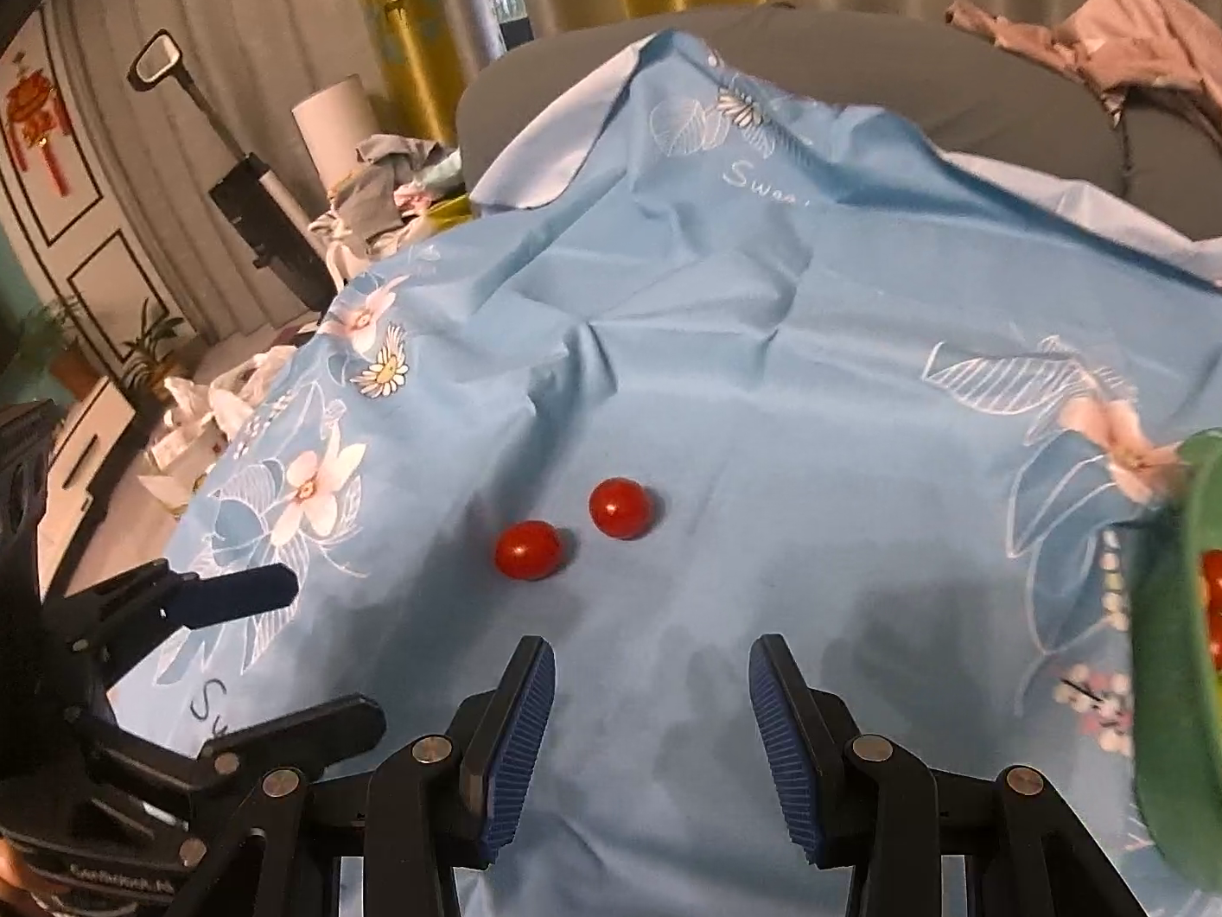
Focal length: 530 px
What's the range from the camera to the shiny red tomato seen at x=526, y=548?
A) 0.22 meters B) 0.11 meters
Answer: A
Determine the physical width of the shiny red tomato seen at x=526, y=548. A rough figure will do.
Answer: 0.03 meters
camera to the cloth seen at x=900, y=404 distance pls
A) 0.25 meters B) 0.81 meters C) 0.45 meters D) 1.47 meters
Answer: A
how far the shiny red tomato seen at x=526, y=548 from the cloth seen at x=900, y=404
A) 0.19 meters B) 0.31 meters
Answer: A
